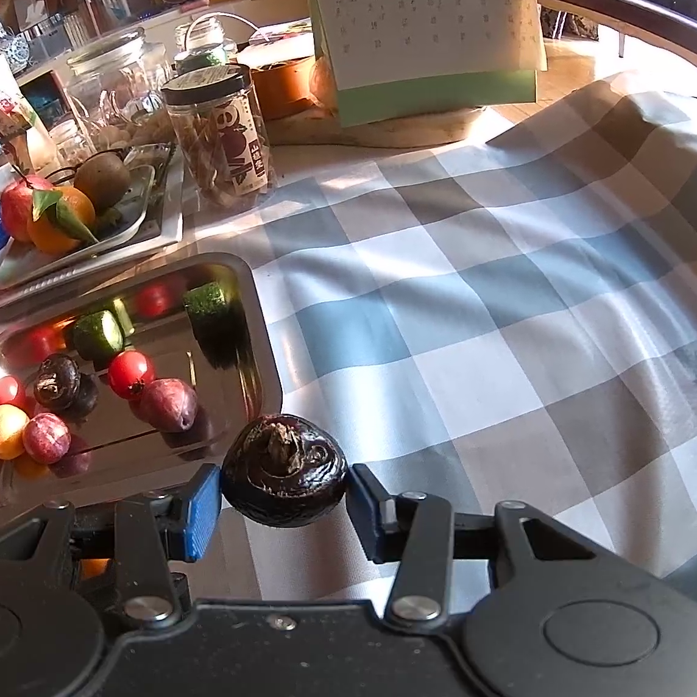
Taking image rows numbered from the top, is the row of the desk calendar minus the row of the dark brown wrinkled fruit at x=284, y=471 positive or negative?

Negative

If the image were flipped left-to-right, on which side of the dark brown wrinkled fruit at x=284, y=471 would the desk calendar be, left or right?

Left

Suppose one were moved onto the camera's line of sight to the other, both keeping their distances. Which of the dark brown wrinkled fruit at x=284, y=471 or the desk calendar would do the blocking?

The dark brown wrinkled fruit

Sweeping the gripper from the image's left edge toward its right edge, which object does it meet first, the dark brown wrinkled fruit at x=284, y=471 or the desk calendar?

The dark brown wrinkled fruit

